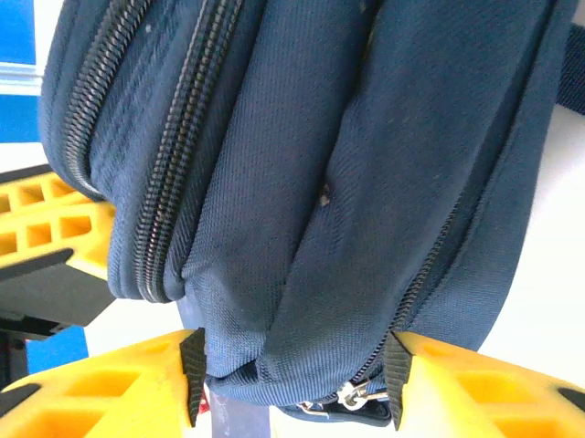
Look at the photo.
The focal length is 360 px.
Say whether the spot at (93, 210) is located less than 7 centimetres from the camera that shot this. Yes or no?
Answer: no
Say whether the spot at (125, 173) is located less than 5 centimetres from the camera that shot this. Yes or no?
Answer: no
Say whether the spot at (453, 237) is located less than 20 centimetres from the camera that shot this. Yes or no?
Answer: yes
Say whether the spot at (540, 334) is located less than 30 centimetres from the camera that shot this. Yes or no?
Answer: yes
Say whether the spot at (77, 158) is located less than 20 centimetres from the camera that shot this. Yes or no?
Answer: yes
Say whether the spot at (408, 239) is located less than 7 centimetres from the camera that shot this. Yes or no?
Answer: no
